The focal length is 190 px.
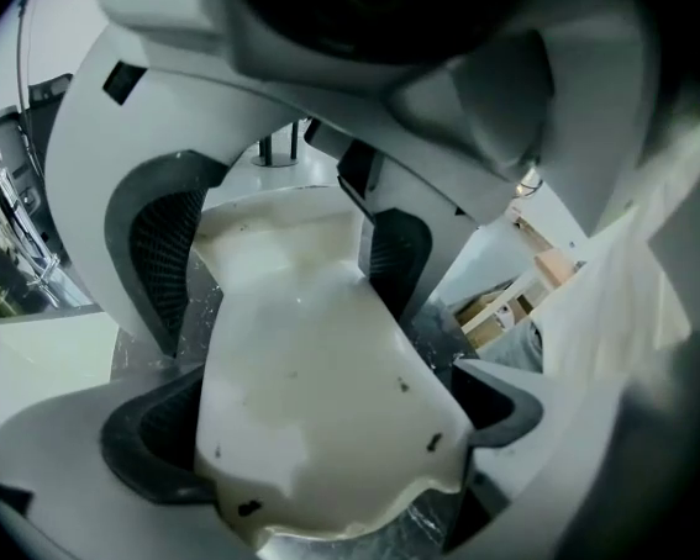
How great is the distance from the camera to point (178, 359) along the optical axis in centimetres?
9.4

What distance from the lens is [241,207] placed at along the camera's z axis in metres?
0.079

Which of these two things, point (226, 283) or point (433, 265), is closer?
point (433, 265)

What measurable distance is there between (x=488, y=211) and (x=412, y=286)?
0.041m

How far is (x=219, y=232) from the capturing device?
8.0 centimetres

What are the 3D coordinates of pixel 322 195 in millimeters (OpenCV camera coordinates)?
(-15, -47, 97)

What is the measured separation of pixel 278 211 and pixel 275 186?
1700 millimetres

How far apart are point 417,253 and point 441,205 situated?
0.021 m

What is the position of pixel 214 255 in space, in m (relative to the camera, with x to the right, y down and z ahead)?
(-0.081, -0.014, 0.095)

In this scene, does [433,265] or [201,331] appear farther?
[201,331]

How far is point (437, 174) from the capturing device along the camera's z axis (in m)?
0.039

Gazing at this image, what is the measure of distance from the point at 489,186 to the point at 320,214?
7.8 centimetres

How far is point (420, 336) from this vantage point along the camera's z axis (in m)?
0.153

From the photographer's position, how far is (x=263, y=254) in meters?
0.100

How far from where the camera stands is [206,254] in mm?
94

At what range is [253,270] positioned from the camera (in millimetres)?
99

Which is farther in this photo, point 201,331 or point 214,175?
point 201,331

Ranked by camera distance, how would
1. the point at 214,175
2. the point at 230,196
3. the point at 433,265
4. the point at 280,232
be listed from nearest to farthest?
the point at 214,175 → the point at 433,265 → the point at 280,232 → the point at 230,196

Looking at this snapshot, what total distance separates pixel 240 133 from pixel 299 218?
0.063 meters

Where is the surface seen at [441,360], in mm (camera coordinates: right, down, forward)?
(76, 68, 142)

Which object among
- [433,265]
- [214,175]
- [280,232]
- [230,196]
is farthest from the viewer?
[230,196]

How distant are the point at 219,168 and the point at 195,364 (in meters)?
0.131

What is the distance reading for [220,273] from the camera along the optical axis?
98mm
